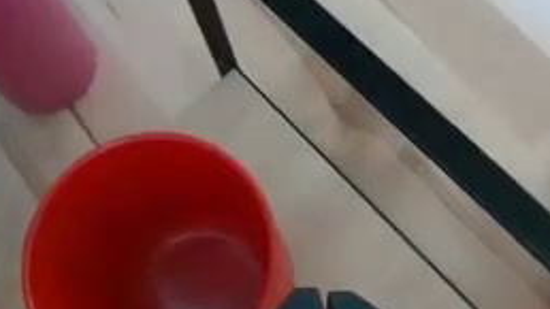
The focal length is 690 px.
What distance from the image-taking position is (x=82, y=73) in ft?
1.28

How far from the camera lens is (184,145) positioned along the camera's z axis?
0.24 metres

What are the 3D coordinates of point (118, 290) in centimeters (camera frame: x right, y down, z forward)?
(-6.6, 5.8, 29.1)

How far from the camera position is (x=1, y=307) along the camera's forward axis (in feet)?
1.20

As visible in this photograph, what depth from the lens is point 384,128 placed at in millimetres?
372

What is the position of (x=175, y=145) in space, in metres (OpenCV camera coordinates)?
(-0.034, -0.003, 0.239)

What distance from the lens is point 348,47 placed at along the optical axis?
18.7 centimetres

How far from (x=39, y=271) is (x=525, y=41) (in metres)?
0.28

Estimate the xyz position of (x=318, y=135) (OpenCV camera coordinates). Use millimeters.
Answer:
(23, -10, 376)

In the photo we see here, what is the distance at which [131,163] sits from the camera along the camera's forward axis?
0.807 ft

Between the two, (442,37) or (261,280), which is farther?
(442,37)

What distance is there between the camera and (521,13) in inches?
15.09

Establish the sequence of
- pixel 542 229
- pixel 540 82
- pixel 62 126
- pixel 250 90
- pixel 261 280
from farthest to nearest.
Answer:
pixel 62 126 → pixel 540 82 → pixel 250 90 → pixel 261 280 → pixel 542 229

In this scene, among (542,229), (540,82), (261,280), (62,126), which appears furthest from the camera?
(62,126)

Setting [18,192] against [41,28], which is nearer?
[41,28]

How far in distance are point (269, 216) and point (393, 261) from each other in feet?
0.34

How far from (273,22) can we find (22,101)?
5.77 inches

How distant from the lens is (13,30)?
32.2cm

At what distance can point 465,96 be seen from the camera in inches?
14.64

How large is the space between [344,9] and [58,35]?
0.513 ft

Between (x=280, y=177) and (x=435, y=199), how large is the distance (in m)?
0.09

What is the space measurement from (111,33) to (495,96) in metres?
0.22

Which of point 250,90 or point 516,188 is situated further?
point 250,90
